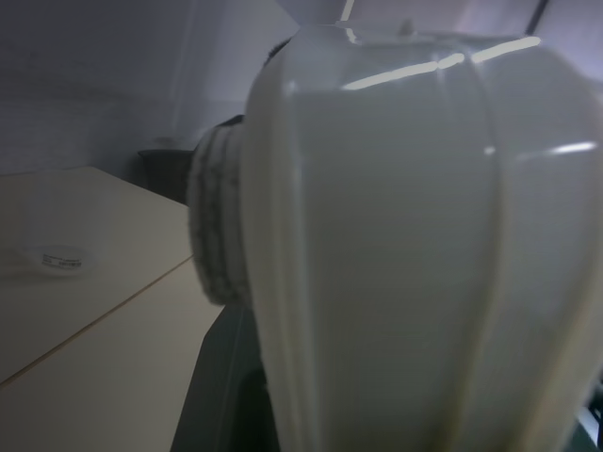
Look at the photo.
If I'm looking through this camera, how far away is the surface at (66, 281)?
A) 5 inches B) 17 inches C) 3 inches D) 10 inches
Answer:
B
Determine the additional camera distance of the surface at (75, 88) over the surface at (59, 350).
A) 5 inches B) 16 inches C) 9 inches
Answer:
B
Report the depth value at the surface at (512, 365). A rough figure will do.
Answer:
2 inches
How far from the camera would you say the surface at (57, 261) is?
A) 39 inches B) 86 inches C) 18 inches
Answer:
C
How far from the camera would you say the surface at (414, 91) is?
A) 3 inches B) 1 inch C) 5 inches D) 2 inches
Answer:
D
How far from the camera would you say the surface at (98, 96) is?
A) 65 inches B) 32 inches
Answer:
B
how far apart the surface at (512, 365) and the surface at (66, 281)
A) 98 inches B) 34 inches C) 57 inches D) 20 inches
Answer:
D
